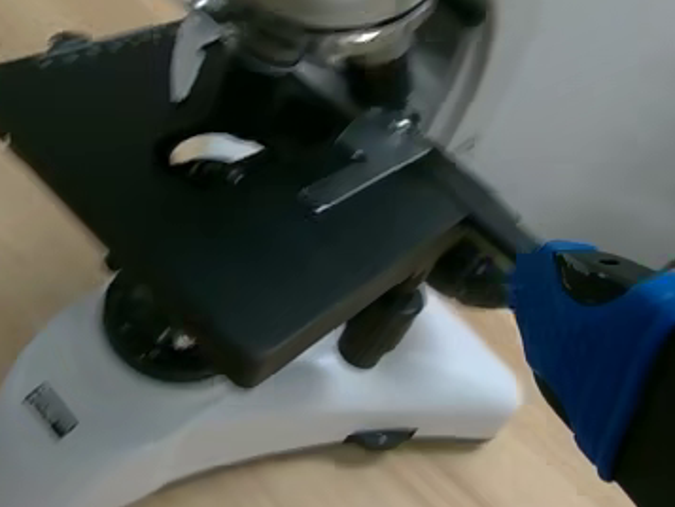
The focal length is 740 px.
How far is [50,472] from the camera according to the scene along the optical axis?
295 millimetres

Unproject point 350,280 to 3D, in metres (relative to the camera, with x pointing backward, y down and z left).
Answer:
(-0.232, 0.009, -0.004)

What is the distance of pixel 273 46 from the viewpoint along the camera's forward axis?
229 millimetres

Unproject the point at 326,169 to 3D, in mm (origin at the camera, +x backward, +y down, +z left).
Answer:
(-265, -30, 4)

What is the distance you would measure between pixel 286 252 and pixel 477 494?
25.7 cm

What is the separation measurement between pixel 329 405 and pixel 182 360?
89 millimetres

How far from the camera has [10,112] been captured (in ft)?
0.754

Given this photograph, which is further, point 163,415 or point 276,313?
point 163,415

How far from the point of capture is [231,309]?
0.209 m

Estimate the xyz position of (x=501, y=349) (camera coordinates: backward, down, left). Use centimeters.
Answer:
(-51.9, 6.6, -11.3)

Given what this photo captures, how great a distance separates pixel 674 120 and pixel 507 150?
0.294 meters

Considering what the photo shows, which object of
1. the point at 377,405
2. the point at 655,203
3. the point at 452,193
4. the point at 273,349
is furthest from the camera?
the point at 655,203

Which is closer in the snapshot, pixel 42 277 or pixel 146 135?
pixel 146 135

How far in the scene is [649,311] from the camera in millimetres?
93

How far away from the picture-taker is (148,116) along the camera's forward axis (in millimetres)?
251

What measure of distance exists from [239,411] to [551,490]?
218 mm

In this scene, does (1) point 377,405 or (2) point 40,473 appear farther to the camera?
(1) point 377,405

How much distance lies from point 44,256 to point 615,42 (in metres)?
1.127

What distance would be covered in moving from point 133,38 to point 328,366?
0.593 ft

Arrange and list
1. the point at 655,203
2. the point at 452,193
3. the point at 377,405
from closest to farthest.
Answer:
the point at 452,193 → the point at 377,405 → the point at 655,203

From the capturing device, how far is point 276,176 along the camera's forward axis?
9.95 inches

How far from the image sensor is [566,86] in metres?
1.342

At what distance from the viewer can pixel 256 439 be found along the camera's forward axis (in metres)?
0.356
